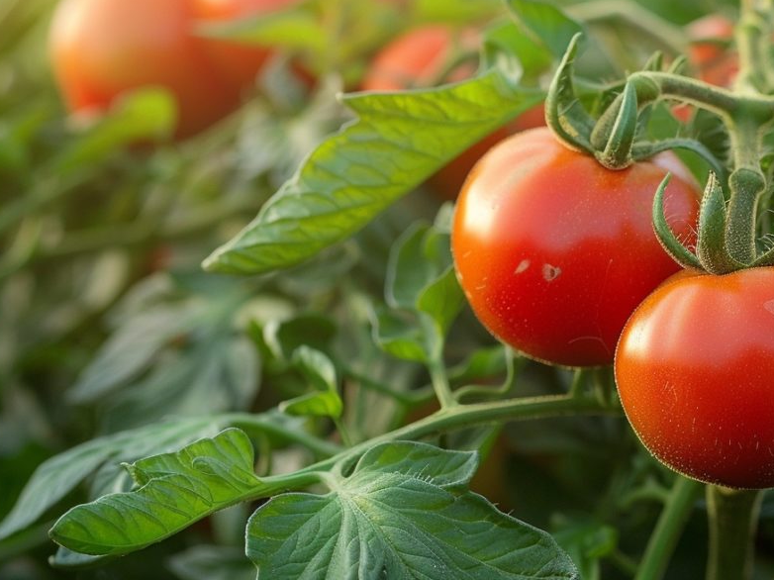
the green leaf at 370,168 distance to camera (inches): 17.0
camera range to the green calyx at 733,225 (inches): 15.3
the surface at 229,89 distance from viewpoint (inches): 27.6
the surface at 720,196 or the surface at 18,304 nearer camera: surface at 720,196
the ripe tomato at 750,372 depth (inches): 14.7
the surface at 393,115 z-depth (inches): 16.9
